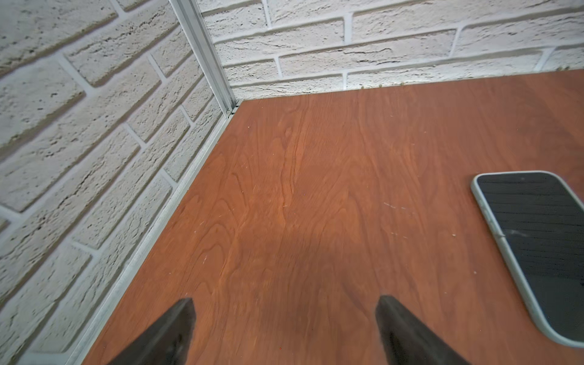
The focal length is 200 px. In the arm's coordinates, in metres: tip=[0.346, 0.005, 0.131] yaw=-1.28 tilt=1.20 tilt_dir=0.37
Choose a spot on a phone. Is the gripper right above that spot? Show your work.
Phone: at (530, 207)
Spot straight below the gripper: (315, 339)
Error right in the picture: about 0.226 m
Error up in the picture: about 0.094 m
Picture right, in the arm's axes = (cos(yaw), sin(yaw)) = (cos(-1.28), sin(-1.28)) = (0.287, -0.958)
Picture up, in the arm's axes = (-sin(yaw), cos(yaw)) = (0.958, 0.287)
Move = error right * picture right + error up * picture up = 0.226 * (0.287, -0.958) + 0.094 * (0.958, 0.287) = (0.155, -0.190) m
Target = tip + move = (0.346, 0.005) + (0.155, -0.190) = (0.501, -0.185) m
Length of the move = sqrt(0.155^2 + (-0.190)^2) = 0.245 m
Lined up (within 0.02 m)? 0.245 >= 0.02, so no
